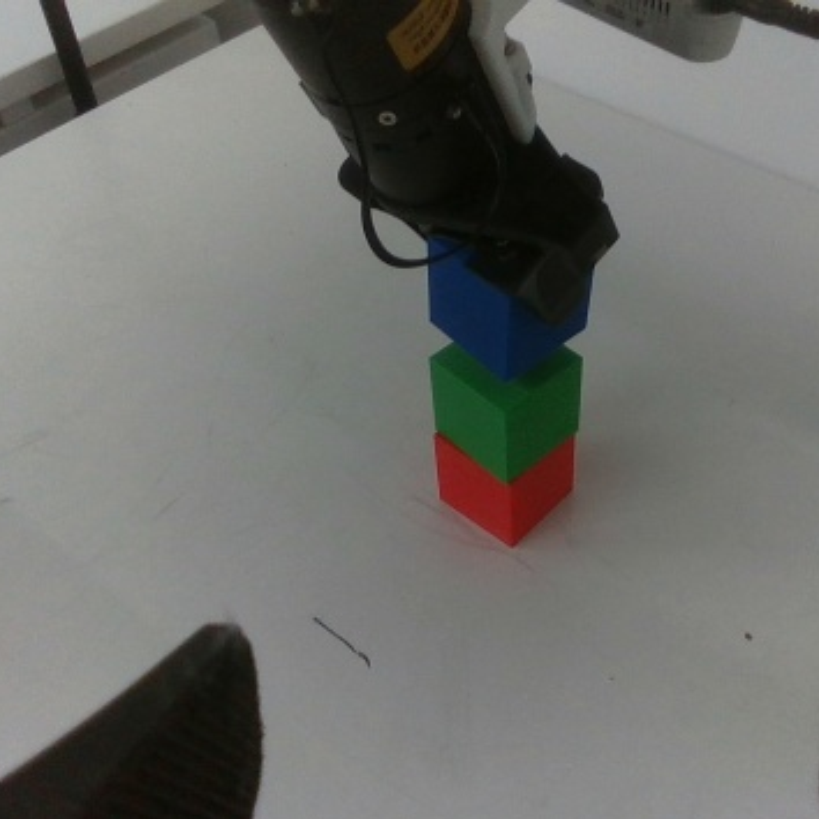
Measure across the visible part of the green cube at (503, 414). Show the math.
True span ≈ 6.8 cm
Endpoints: (434, 413), (580, 416)
Span in pixels = √((580 - 434)² + (416 - 413)²) = 146 px
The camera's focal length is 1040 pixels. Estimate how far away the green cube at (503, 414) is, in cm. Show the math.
Depth = focal length · true span / span in pixels = 1040 · 6.8 / 146 = 48.4 cm
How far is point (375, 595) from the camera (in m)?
0.50
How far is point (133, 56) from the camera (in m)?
0.96
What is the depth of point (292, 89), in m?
0.82
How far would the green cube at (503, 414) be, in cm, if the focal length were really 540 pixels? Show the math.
Depth = focal length · true span / span in pixels = 540 · 6.8 / 146 = 25.2 cm
